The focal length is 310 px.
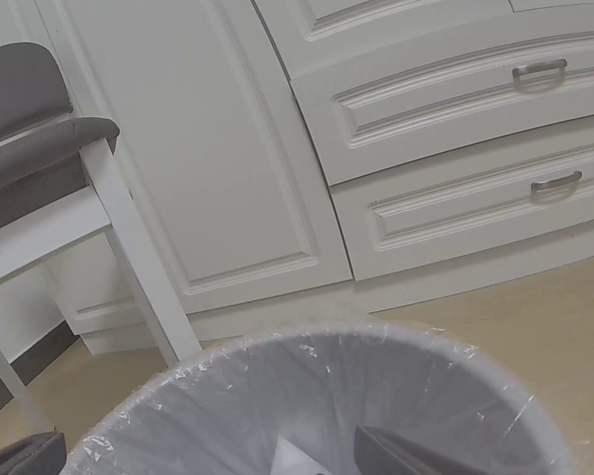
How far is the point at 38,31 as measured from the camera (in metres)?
0.47

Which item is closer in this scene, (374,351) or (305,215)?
(374,351)

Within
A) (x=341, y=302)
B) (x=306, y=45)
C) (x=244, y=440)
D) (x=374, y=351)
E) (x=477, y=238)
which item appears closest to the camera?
(x=374, y=351)

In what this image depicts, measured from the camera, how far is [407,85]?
0.48 metres

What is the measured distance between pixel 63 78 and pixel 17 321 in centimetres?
78.3

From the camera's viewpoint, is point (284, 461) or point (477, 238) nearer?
point (284, 461)

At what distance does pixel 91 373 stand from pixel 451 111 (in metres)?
0.99

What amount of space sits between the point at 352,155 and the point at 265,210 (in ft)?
0.58

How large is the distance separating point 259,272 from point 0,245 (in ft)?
1.56

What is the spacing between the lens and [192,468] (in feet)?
0.56

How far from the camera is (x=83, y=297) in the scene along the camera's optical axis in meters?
0.69

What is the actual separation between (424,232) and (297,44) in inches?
14.63

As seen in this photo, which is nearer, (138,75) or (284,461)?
(284,461)

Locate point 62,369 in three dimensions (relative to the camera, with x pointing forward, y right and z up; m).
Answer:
(0.728, -0.708, -0.404)

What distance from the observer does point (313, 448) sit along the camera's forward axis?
205 mm

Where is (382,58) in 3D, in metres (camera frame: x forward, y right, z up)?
(0.468, 0.142, 0.271)

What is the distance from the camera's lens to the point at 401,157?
0.51 m

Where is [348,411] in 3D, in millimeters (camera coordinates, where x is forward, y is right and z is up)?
(192, 39, -111)

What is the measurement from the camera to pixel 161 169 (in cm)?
56.3

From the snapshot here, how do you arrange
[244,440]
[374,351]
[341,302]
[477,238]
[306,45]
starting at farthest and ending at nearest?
[341,302] → [477,238] → [306,45] → [244,440] → [374,351]

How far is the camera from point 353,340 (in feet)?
0.59

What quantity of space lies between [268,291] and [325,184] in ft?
0.78

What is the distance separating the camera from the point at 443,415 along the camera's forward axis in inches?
5.48
